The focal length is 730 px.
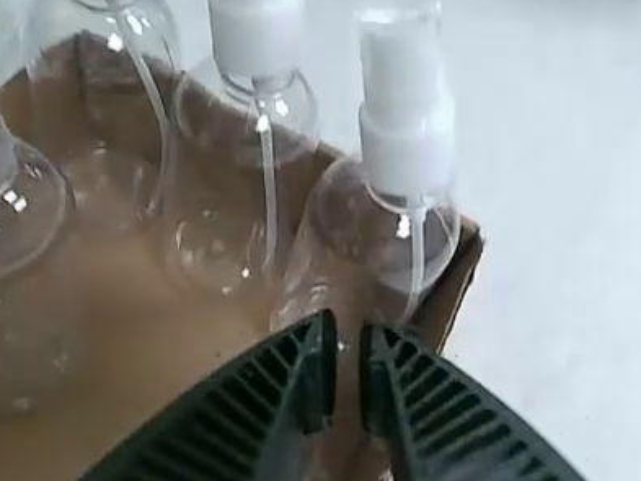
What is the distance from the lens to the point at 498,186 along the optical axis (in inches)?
12.63

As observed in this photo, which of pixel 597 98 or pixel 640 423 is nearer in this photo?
pixel 640 423

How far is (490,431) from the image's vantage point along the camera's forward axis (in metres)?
0.10

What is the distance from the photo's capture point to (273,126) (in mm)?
198

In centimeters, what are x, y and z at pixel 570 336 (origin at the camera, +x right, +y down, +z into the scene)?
(9.9, 3.8, 28.6)

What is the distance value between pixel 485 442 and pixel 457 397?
0.038 feet

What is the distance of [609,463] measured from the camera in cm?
26.0

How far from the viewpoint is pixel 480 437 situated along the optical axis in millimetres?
101

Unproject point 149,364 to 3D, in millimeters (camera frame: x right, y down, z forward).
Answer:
(-57, 42, 255)

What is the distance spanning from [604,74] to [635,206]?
0.09m

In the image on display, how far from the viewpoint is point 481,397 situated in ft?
0.36

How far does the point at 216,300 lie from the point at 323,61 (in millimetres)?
134

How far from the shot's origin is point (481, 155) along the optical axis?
1.079 feet

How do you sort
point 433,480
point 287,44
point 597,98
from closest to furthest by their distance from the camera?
1. point 433,480
2. point 287,44
3. point 597,98

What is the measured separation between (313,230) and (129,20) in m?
0.07

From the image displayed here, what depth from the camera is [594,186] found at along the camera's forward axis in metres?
0.33

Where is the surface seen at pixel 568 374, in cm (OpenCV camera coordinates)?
(9.5, 5.2, 27.7)

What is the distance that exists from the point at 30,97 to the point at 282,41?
0.11 metres

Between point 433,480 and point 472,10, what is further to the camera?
point 472,10

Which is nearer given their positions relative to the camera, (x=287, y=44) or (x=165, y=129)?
(x=287, y=44)

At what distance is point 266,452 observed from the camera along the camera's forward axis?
0.334ft

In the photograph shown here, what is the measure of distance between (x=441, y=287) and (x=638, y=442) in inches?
3.82

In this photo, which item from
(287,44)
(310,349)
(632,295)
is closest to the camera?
(310,349)
